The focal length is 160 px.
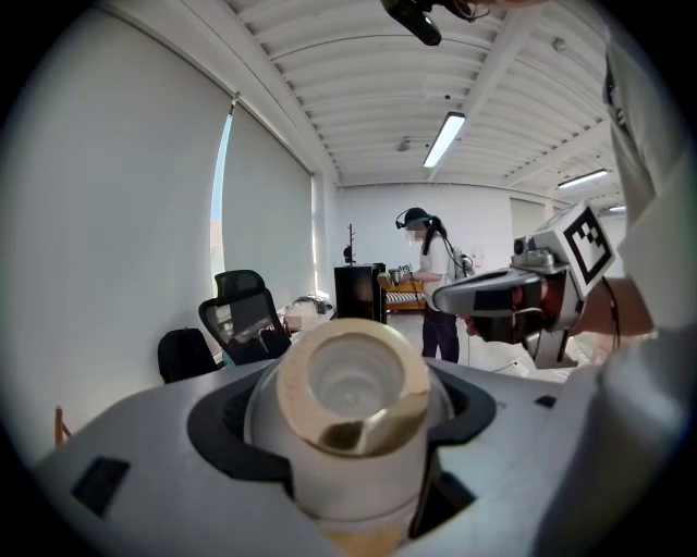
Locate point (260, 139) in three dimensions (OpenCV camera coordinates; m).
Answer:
(-0.912, -1.440, 1.266)

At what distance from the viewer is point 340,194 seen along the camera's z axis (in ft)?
11.692

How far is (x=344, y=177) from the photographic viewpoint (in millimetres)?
3408

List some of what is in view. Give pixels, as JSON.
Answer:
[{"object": "container", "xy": [354, 419]}]

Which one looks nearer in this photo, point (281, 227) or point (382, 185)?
point (281, 227)

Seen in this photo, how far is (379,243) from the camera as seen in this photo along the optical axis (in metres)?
3.557

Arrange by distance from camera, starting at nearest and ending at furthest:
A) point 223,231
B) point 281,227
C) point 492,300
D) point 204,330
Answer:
1. point 492,300
2. point 204,330
3. point 223,231
4. point 281,227

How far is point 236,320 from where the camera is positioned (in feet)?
2.781

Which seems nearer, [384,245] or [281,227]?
[281,227]

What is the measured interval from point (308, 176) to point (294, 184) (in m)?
0.634

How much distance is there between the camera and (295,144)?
175.2 centimetres

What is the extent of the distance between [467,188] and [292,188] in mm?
3797

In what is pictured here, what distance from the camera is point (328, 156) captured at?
2.547 m

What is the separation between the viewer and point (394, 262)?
3557 mm

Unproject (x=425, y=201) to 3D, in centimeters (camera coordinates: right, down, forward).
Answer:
(167.7, -173.7, 328.1)

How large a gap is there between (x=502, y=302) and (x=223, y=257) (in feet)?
4.618

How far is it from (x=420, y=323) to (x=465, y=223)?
8.256 ft

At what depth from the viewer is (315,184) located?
263.0 centimetres
